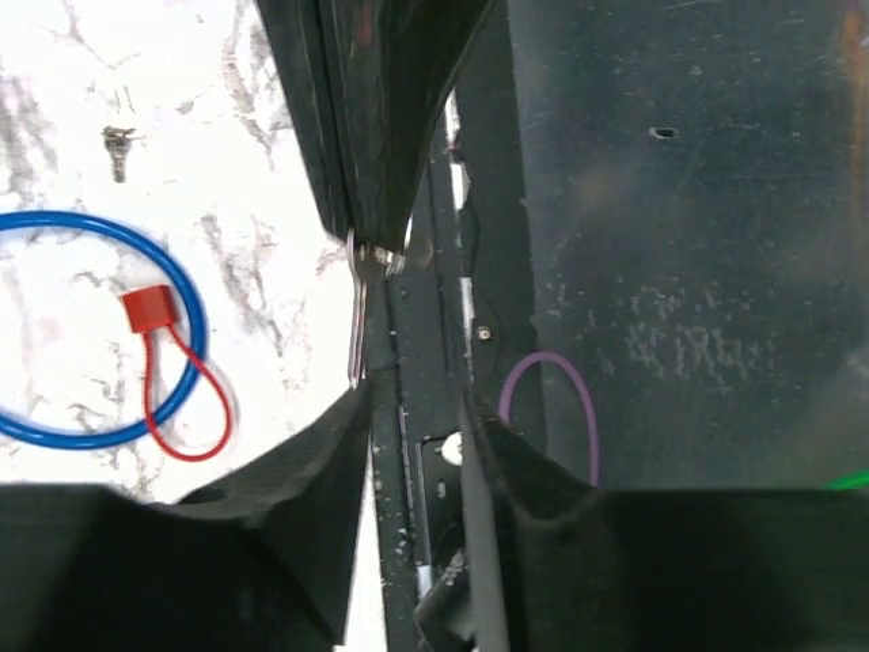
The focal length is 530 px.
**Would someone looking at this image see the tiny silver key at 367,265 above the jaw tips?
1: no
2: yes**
2: yes

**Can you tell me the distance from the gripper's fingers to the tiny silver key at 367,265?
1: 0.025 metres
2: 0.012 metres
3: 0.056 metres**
3: 0.056 metres

